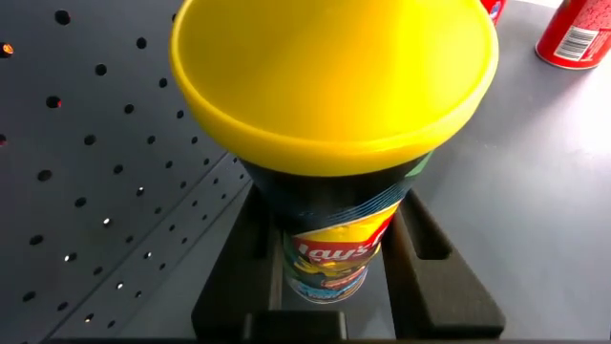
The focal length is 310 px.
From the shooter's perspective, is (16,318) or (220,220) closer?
(16,318)

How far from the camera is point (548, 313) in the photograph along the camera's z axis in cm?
20.9

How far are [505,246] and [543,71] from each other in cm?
24.0

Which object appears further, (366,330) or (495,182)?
(495,182)

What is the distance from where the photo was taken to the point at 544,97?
0.329m

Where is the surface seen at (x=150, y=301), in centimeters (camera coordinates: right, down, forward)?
(-12.5, 9.9, 24.8)

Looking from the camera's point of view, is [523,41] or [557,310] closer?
[557,310]

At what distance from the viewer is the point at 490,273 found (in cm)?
22.9

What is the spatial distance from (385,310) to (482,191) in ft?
0.444

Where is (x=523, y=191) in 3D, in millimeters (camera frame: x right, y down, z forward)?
(185, 11, 265)

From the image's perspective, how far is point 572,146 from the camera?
287mm

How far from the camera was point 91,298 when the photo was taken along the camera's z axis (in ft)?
0.720

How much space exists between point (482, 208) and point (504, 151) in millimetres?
72

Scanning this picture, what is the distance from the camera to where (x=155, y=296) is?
0.823 feet

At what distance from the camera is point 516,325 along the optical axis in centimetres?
20.7

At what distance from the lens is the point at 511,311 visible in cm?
21.3

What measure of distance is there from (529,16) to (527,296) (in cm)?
39.9
